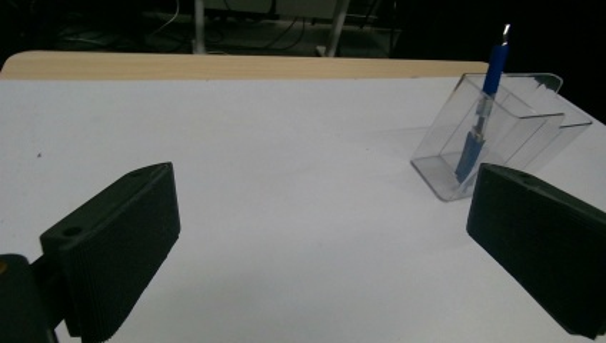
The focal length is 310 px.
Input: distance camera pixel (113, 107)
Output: 0.288 meters
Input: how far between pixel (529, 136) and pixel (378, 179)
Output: 0.127 meters
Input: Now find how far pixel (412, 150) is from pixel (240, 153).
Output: 0.186 meters
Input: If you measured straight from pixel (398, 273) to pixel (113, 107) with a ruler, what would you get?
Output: 0.288 meters
